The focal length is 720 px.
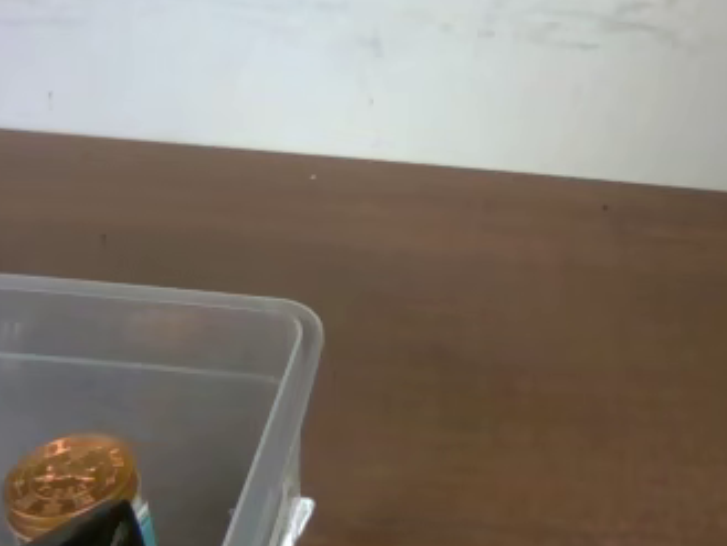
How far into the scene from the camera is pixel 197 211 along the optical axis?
54.5cm

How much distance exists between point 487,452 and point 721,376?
153mm

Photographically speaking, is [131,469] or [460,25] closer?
[131,469]

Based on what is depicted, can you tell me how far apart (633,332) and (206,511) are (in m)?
0.26

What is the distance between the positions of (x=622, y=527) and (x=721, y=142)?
1.308 ft

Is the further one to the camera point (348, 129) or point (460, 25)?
point (348, 129)

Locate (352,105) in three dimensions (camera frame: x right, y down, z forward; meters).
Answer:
(-0.007, -0.140, 0.607)

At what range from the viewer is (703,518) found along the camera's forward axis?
0.988ft

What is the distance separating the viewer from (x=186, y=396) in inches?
11.45

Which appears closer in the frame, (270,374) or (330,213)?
(270,374)

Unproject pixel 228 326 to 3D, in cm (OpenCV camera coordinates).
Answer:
(-4.7, 1.9, 27.1)

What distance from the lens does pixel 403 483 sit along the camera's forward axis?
325 mm

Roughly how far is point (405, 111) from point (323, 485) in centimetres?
36.4

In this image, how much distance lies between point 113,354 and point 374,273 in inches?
8.52

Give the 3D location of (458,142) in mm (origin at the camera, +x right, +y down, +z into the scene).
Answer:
(82, -111, 609)

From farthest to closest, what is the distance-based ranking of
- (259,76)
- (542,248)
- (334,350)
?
(259,76), (542,248), (334,350)

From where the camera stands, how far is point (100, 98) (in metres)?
0.64

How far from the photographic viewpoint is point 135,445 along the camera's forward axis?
308mm

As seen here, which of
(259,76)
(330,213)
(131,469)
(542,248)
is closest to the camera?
(131,469)

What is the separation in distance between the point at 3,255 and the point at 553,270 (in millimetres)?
352

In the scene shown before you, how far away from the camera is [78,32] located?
2.007 ft

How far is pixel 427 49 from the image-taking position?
57.3cm

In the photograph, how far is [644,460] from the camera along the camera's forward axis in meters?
0.33
